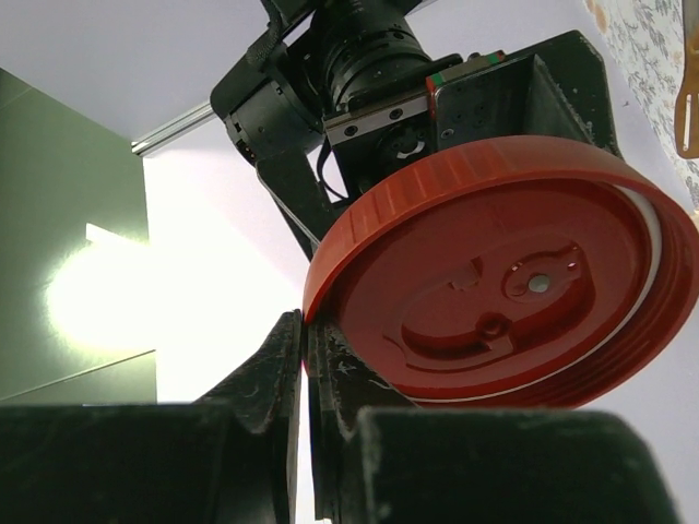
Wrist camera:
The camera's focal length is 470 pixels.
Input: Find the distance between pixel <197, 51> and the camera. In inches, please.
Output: The camera is 36 inches from pixel <197, 51>.
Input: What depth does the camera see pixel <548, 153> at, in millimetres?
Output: Its depth is about 113 millimetres.
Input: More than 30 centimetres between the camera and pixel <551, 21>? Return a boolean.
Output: True
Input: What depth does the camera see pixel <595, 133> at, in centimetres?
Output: About 17 centimetres from the camera.
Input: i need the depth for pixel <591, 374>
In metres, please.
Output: Maybe 0.17 metres.
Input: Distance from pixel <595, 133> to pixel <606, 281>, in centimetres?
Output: Around 5 centimetres, point to point.
